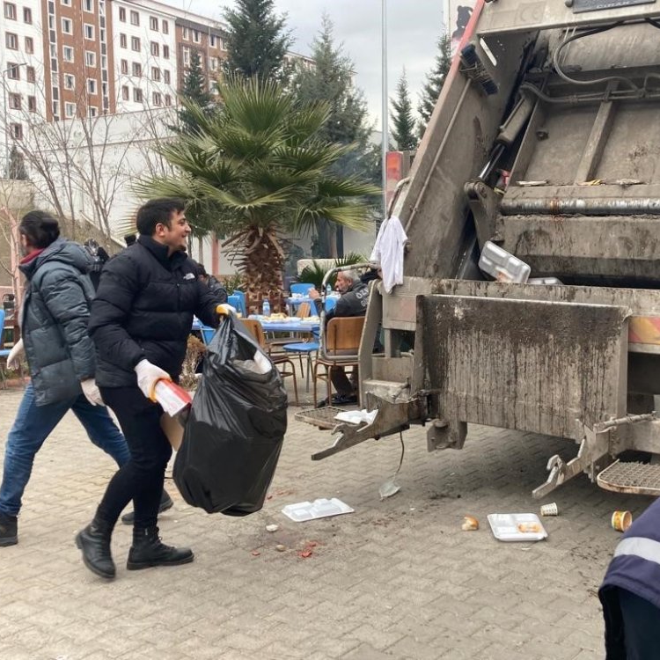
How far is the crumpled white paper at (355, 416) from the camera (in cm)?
480.1
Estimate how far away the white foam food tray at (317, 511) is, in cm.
464.5
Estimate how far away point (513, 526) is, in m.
4.31
